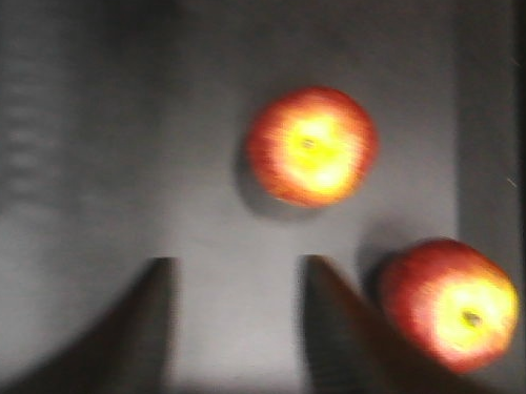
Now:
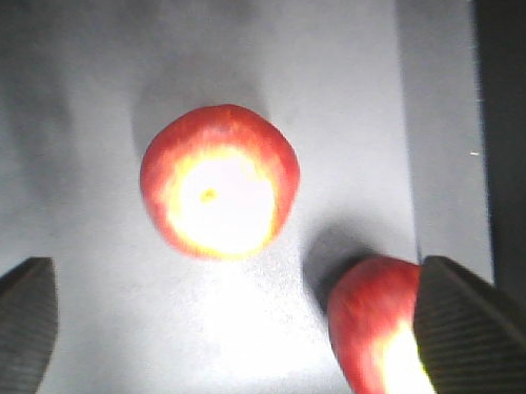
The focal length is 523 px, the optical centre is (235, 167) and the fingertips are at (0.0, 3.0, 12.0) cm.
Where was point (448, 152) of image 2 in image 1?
[490, 176]
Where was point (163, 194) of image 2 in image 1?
[275, 134]
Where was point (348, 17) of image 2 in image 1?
[419, 61]
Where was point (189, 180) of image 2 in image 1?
[298, 128]
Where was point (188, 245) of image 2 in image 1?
[284, 178]
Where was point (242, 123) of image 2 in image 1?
[342, 99]
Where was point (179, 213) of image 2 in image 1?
[285, 150]
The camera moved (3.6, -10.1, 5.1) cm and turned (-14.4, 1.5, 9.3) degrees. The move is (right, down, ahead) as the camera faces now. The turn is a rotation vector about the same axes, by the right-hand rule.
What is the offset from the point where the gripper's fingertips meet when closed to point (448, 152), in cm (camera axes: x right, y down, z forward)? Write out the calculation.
In image 1: (490, 176)
Lens distortion: small
Without the rotation = (490, 176) rotated by (14.4, -1.5, -9.3) degrees = (470, 2)
Shift in y = 2 - 152 = -150 px
Pixels from centre = 2 - 167 = -165 px
Depth = (focal length * move down - pixels from centre * move ahead) / shift = (523 * (-10.1) - (-165) * 5.1) / (-150) = (-5282.3 - (-841.5)) / (-150) = -4440.8 / (-150) = 29.6 cm
Right of the camera = (x - centre x) * depth / focal length = (448 - 235) * 29.6 / 523 = 12.1 cm
Down from the camera = (y - centre y) * depth / focal length = (152 - 167) * 29.6 / 523 = -0.8 cm
Offset = (right, down, depth) - fingertips = (12.1, -0.8, 29.6) - (0.0, 3.0, 12.0) = (12.1, -3.8, 17.6) cm
Is that point where the fingertips would close? no
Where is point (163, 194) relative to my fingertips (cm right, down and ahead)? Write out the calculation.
In image 1: (275, 134)
Lens distortion: small
Without the rotation = (275, 134) rotated by (14.4, -1.5, -9.3) degrees = (246, -8)
Shift in y = -8 - 194 = -202 px
Pixels from centre = -8 - 167 = -175 px
Depth = (focal length * move down - pixels from centre * move ahead) / shift = (523 * (-10.1) - (-175) * 5.1) / (-202) = (-5282.3 - (-892.5)) / (-202) = -4389.8 / (-202) = 21.7 cm
Right of the camera = (x - centre x) * depth / focal length = (163 - 235) * 21.7 / 523 = -3.0 cm
Down from the camera = (y - centre y) * depth / focal length = (194 - 167) * 21.7 / 523 = 1.1 cm
Offset = (right, down, depth) - fingertips = (-3.0, 1.1, 21.7) - (0.0, 3.0, 12.0) = (-3.0, -1.9, 9.7) cm
Is that point where the fingertips would close? no
